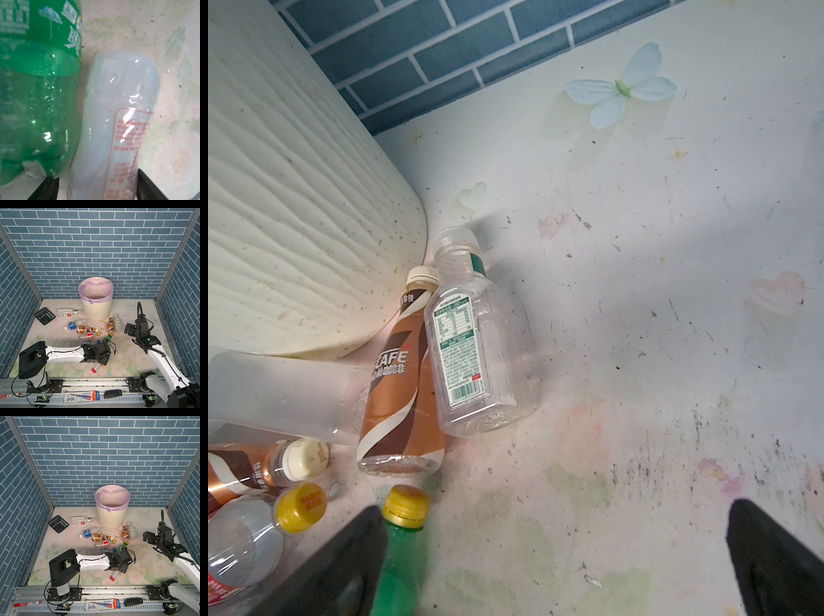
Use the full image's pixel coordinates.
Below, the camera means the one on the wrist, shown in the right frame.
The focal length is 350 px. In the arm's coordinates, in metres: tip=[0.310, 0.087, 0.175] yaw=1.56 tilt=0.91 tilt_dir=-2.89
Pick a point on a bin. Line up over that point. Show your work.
Bin: pixel (211, 185)
Where the gripper would land: (624, 496)
Gap right in the image ~ -0.192 m
Gap up in the image ~ 0.151 m
Image right, in the arm's axes = (cos(yaw), sin(yaw)) = (cos(1.56), sin(1.56)) = (0.011, 1.000)
Image up, in the arm's axes = (-sin(yaw), cos(yaw)) = (-1.000, 0.011)
Move = gap right * image right + gap up * image up = -0.192 * (0.011, 1.000) + 0.151 * (-1.000, 0.011) = (-0.153, -0.190) m
Goal = tip + move = (0.310, 0.087) + (-0.153, -0.190) = (0.157, -0.103) m
Length of the move = sqrt((-0.153)**2 + (-0.190)**2) = 0.244 m
Lined up before moving (within 0.02 m)? 0.244 >= 0.02, so no
